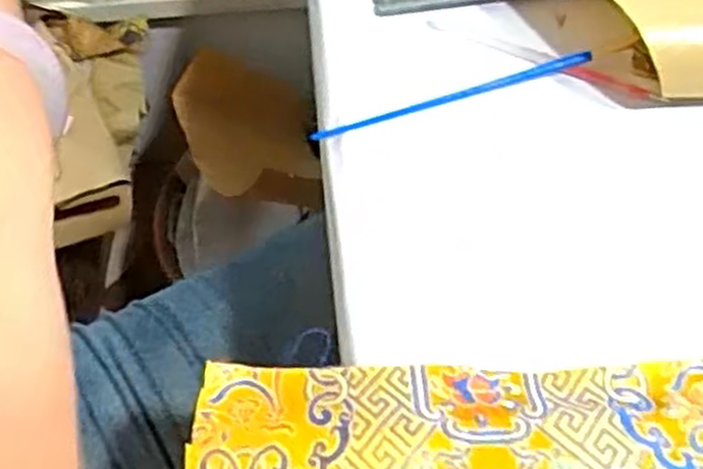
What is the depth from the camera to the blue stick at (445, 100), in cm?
33.7
